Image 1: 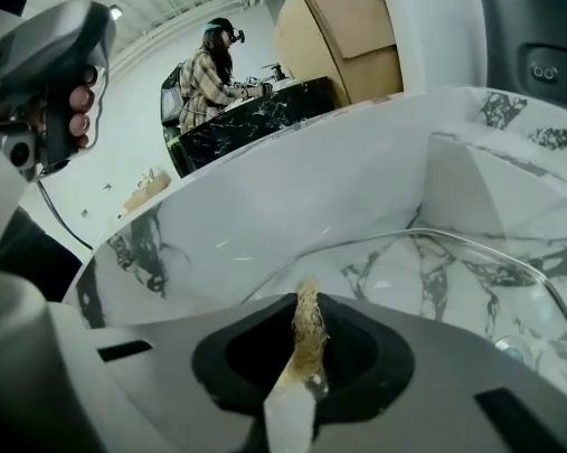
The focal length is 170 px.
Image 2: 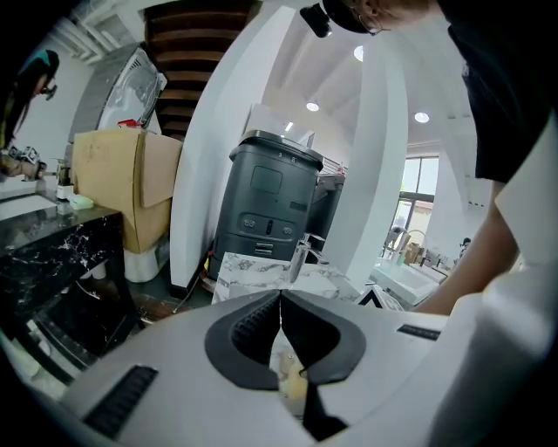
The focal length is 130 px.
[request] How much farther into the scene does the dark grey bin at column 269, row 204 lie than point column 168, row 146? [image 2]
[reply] 33 centimetres
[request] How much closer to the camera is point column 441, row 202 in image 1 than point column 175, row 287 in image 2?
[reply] 47 centimetres
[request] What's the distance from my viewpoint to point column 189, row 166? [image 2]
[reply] 50 centimetres
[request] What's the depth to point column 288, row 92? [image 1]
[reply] 42 centimetres
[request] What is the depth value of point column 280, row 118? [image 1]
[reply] 46 centimetres
